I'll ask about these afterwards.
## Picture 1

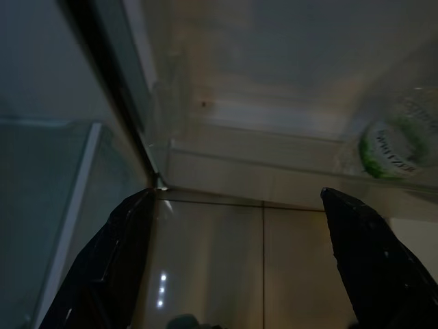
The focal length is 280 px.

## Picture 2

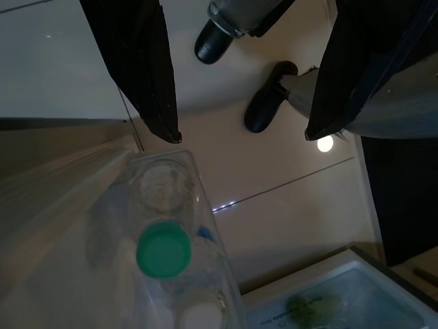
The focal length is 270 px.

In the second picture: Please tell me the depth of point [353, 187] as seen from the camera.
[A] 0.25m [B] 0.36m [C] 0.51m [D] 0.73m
D
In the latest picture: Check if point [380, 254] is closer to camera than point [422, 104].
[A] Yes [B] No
B
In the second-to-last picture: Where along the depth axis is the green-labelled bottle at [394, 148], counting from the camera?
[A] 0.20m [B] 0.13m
A
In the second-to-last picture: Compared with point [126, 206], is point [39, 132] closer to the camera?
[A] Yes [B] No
B
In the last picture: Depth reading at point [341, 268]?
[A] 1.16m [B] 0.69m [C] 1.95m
B
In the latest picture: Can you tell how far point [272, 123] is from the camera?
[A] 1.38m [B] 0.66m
B
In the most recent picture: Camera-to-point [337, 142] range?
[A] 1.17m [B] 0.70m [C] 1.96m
B
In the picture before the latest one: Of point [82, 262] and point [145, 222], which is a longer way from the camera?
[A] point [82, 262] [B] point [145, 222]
B
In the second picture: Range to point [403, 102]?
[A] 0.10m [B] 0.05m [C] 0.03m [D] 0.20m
D
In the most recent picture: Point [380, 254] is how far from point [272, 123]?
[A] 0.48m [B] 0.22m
A
